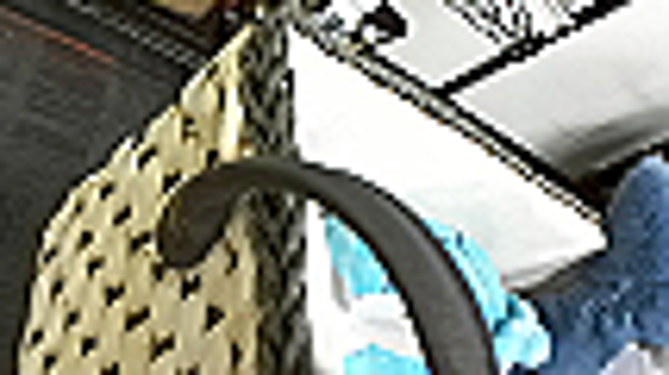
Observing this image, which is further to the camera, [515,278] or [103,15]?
[103,15]

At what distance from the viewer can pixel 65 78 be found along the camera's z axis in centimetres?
96.8

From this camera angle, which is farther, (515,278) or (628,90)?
(628,90)

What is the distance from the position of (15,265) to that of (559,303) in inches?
29.94

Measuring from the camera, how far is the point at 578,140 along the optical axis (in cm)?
184.3

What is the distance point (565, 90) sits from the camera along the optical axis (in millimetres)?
1630

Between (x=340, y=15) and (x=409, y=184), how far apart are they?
0.581m

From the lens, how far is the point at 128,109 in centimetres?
103.9

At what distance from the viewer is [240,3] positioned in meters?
0.889

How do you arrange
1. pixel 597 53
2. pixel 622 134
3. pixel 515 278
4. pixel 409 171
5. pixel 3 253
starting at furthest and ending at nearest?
pixel 622 134 → pixel 597 53 → pixel 3 253 → pixel 515 278 → pixel 409 171

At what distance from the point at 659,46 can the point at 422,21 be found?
62.8 centimetres

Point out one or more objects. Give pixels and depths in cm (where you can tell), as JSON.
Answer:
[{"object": "basket", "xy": [153, 346]}, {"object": "blue plush toy", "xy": [653, 290], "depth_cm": 40.1}]

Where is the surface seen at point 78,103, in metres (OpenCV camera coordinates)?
(-0.452, -0.149, 0.972)

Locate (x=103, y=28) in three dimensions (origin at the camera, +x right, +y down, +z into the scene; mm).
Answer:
(-441, -304, 1054)

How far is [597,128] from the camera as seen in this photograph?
1779 mm

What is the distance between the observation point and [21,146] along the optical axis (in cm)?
88.2

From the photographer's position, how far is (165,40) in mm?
904

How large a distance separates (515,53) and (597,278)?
55.6 cm
